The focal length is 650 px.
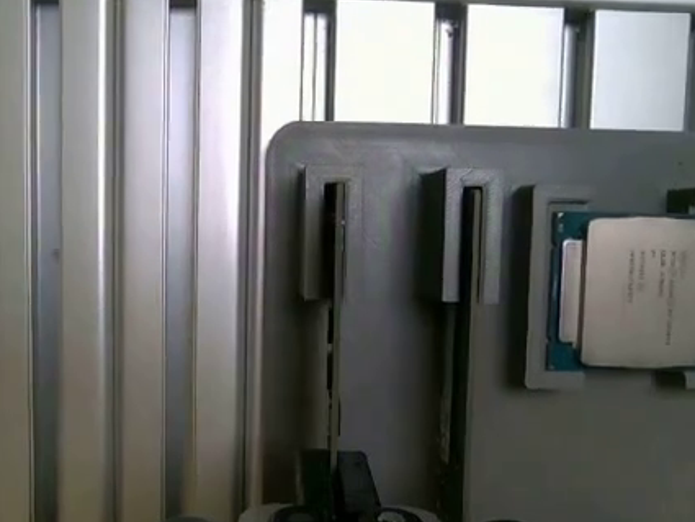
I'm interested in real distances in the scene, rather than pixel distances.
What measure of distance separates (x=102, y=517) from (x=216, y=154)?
0.381ft

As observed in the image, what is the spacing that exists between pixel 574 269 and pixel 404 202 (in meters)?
0.05

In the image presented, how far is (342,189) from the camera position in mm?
164

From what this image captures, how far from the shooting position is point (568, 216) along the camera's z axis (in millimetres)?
187

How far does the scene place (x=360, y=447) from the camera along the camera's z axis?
0.19 m

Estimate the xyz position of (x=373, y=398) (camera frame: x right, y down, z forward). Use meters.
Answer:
(0.008, 0.041, 0.192)

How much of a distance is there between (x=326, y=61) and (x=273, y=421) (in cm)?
11.0

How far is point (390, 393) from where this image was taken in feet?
0.63

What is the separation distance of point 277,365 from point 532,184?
3.64 inches

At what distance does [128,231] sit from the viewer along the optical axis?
0.19 m

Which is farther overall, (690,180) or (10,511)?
(690,180)

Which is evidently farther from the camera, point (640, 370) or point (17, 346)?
point (640, 370)

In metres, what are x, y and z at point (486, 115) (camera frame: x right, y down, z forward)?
(0.042, -0.044, 0.202)

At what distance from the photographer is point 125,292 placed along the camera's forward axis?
0.19 m

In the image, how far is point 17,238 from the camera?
0.599 ft

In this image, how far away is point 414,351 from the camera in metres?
0.19
